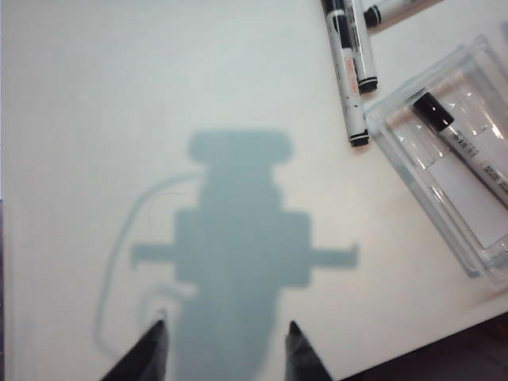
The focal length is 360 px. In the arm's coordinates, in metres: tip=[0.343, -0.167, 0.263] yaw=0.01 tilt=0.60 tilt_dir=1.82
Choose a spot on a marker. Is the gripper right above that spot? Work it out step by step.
Marker: at (359, 134)
Spot straight below the gripper: (288, 254)
Offset right in the picture ~ 0.057 m
Offset up in the picture ~ 0.103 m
Picture right, in the arm's axes = (cos(yaw), sin(yaw)) = (cos(0.01), sin(0.01)) = (1.000, 0.010)
Picture up, in the arm's axes = (-sin(yaw), cos(yaw)) = (-0.010, 1.000)
Move = offset right * picture right + offset up * picture up = 0.057 * (1.000, 0.010) + 0.103 * (-0.010, 1.000) = (0.056, 0.104) m
Target = tip + move = (0.343, -0.167) + (0.056, 0.104) = (0.399, -0.063) m
Distance to move = sqrt(0.056**2 + 0.104**2) = 0.118 m
Lined up (within 0.02 m)? 0.118 >= 0.02, so no
